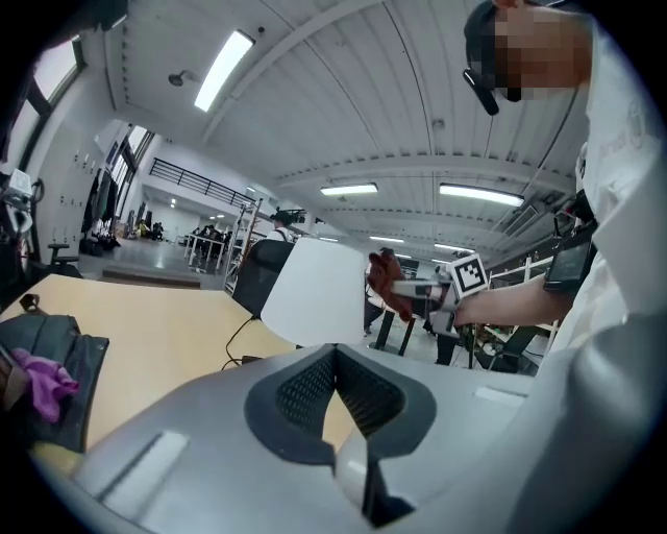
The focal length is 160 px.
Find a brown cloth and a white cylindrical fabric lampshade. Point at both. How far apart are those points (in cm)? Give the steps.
Brown cloth: pixel (386, 267), depth: about 30.3 cm
White cylindrical fabric lampshade: pixel (314, 305), depth: about 24.8 cm
Offset in the image plane: about 14.8 cm
Depth offset = 30.3 - 24.8 = 5.5 cm
Distance = sqrt(offset in the image plane^2 + depth offset^2) = sqrt(14.8^2 + 5.5^2) = 15.8 cm
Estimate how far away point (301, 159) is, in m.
2.610
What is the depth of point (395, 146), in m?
1.787
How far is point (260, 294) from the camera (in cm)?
79.6
